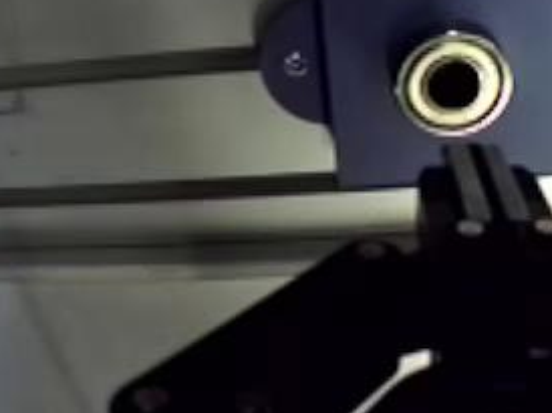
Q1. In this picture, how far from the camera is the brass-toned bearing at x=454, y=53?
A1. About 0.223 m from the camera.

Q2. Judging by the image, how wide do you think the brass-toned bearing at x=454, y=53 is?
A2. It measures about 0.033 m.

